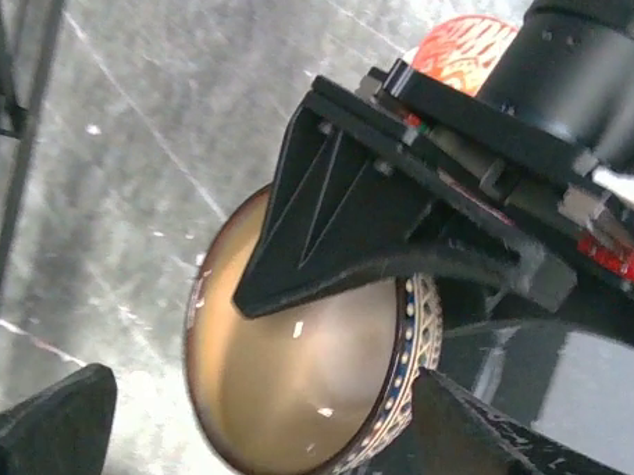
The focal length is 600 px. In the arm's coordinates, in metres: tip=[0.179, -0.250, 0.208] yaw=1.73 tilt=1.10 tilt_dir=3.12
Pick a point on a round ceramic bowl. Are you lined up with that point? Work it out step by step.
Round ceramic bowl: at (302, 372)
Spot straight below the gripper: (200, 389)
Error right in the image ≈ 0.027 m
Error up in the image ≈ 0.005 m
Image right, in the arm's axes = (cos(yaw), sin(yaw)) = (cos(1.73), sin(1.73)) = (-0.159, 0.987)
Image up, in the arm's axes = (-sin(yaw), cos(yaw)) = (-0.987, -0.159)
Move = error right · image right + error up · image up = 0.027 · (-0.159, 0.987) + 0.005 · (-0.987, -0.159) = (-0.009, 0.026) m
Target = tip + move = (0.179, -0.250) + (-0.009, 0.026) = (0.170, -0.224) m
Distance to move = √((-0.009)² + 0.026²) = 0.028 m
Lined up (within 0.02 m)? 0.028 ≥ 0.02, so no
